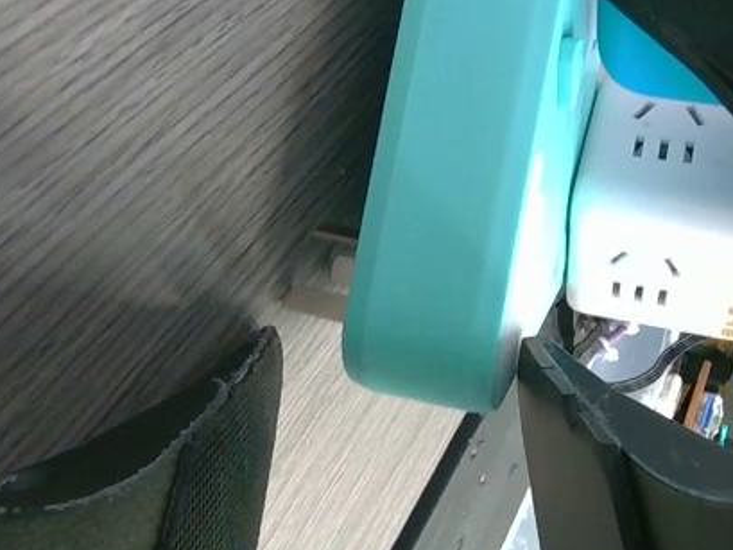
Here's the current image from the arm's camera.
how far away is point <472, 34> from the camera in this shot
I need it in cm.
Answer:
12.1 cm.
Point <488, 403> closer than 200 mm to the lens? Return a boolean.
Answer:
True
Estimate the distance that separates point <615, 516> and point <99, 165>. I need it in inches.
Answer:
3.4 in.
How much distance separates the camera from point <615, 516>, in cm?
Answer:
7.9 cm.
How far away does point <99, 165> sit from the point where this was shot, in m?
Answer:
0.108 m.
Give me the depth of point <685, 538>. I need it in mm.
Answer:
60 mm.
